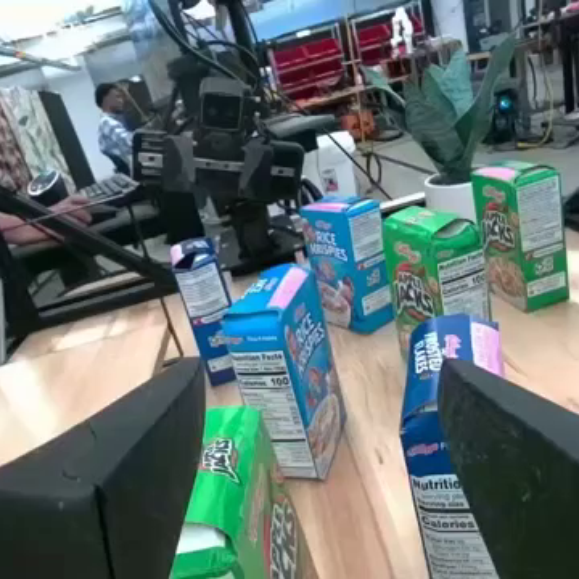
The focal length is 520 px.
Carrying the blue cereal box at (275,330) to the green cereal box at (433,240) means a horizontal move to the right in the frame.
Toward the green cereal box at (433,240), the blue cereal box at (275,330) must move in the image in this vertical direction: up.
